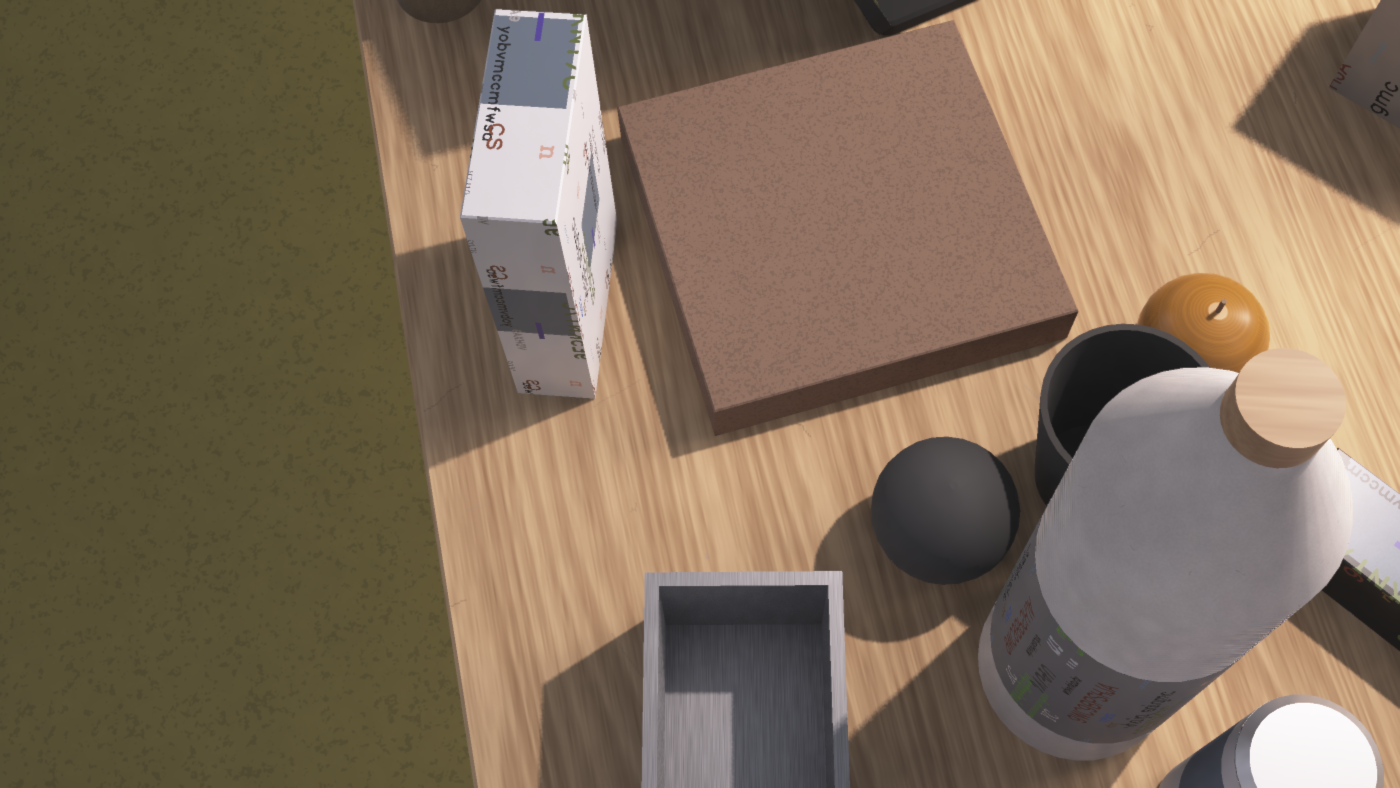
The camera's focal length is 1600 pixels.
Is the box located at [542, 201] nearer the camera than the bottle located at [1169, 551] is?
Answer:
No
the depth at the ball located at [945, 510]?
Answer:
It's about 68.9 cm away.
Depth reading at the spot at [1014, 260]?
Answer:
I'd estimate 77.2 cm.
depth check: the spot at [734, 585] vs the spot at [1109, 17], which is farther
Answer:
The spot at [1109, 17], I'd say.
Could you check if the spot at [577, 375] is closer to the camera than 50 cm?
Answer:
No
